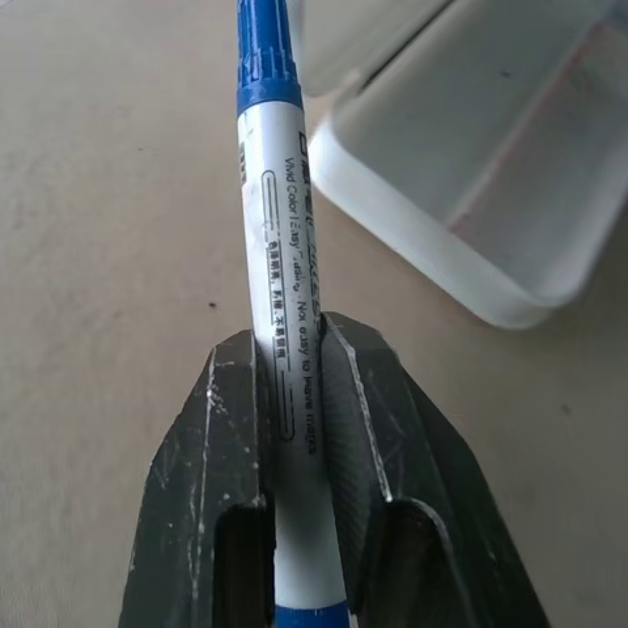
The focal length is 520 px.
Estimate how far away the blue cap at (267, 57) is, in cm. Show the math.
Physical span ≈ 1.0 cm
Edges: (240, 57), (292, 57)
Span in pixels = 292 - 240 = 52 px
Distance from the camera = focal length * physical span / span in pixels = 520 * 1.0 / 52 = 10.0 cm
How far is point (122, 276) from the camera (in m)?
0.13
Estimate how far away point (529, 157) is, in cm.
17.3
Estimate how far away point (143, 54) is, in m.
0.16
